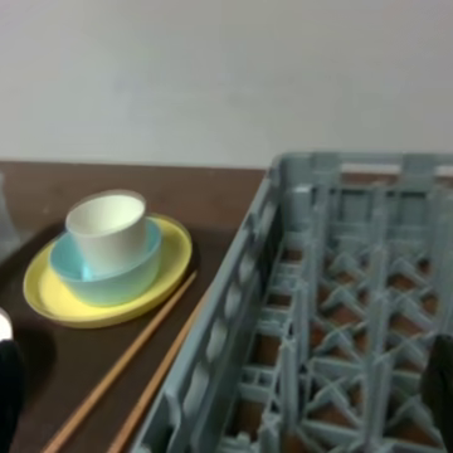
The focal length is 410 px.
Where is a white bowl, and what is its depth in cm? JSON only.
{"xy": [111, 205], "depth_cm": 42.4}
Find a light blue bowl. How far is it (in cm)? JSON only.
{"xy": [108, 290], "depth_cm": 39.5}
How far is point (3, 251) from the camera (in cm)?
51.3
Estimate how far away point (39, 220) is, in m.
0.600
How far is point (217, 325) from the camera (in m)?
0.287
